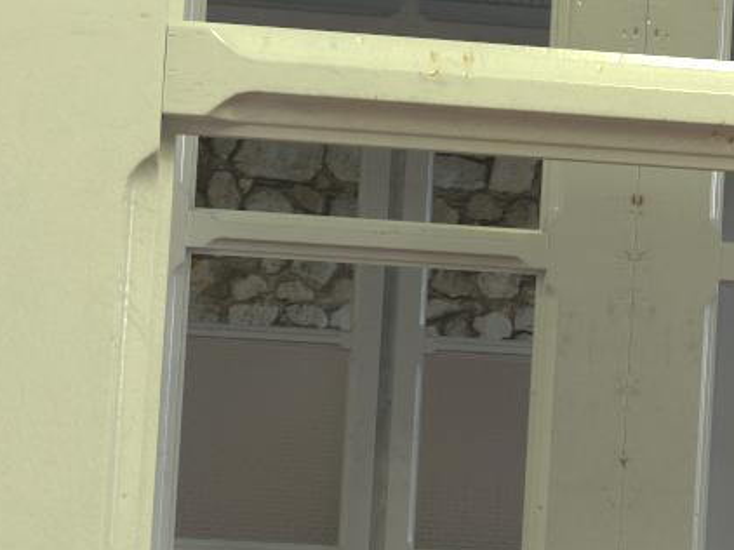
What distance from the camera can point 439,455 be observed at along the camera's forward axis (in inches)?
117

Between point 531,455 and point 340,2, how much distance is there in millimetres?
1691

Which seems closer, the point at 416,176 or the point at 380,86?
the point at 380,86

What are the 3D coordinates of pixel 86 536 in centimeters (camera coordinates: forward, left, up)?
(56, 10, -10)

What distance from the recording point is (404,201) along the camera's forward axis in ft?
9.73

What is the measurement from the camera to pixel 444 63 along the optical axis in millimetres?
587

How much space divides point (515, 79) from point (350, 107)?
0.06 meters

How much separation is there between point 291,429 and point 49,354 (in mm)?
2394

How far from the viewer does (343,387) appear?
2.95m

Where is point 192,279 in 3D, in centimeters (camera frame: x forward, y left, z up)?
(294, 33, -1)

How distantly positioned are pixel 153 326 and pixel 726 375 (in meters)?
2.57

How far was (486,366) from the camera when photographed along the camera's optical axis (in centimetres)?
298

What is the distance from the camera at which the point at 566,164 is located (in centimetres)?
146

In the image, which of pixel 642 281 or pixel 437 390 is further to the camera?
pixel 437 390

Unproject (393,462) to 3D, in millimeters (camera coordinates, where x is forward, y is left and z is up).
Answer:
(2943, -51, -358)

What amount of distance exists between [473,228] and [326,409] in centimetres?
153

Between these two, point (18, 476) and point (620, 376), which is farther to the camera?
point (620, 376)

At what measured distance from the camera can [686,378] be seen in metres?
1.46

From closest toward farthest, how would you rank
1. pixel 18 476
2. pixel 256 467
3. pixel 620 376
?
pixel 18 476, pixel 620 376, pixel 256 467

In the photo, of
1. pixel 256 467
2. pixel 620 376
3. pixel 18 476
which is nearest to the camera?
pixel 18 476

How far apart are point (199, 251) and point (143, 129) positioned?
872mm

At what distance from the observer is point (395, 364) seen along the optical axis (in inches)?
116

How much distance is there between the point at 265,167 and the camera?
9.70ft
